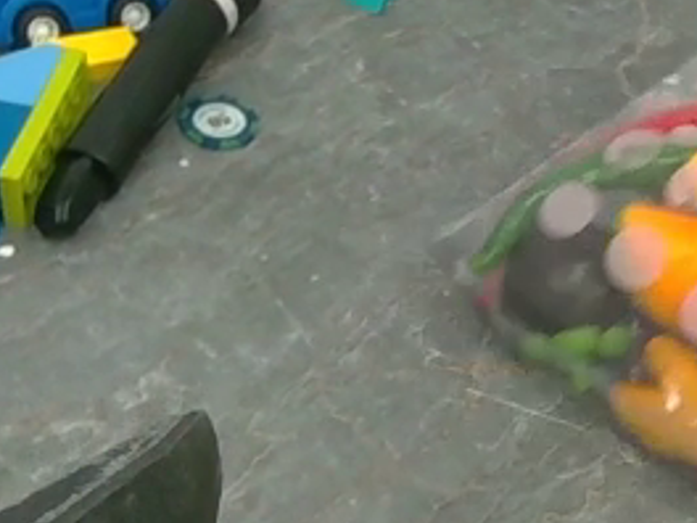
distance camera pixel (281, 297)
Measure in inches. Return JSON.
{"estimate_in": 21.4}
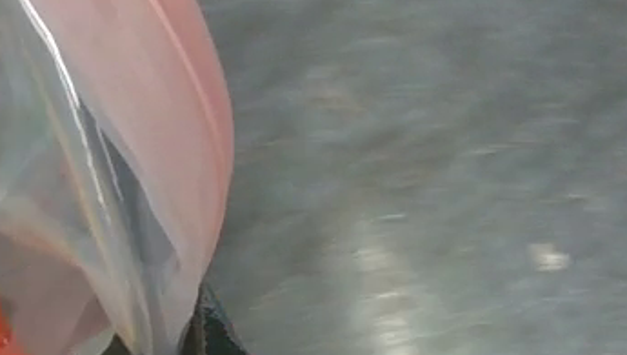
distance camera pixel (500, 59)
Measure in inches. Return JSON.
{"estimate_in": 10.4}
